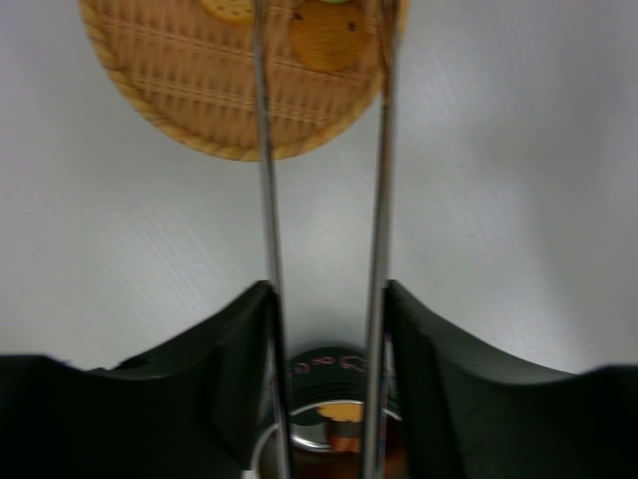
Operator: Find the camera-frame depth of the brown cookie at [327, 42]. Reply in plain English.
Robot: Approximately 221 mm.
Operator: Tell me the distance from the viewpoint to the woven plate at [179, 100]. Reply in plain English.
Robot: Looks like 231 mm.
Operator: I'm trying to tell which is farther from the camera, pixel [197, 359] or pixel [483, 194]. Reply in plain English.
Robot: The more distant is pixel [483, 194].
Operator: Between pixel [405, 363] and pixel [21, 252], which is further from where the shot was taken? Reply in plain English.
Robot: The farther one is pixel [21, 252].
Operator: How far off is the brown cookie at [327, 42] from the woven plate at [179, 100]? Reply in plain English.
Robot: I'd say 93 mm.
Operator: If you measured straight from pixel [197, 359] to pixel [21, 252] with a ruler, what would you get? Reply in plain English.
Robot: 276 mm
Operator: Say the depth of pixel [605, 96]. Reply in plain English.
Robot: Estimated at 260 mm.
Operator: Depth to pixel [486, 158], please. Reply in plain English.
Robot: 270 mm, roughly.
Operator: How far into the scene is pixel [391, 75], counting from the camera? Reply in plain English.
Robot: About 238 mm from the camera.
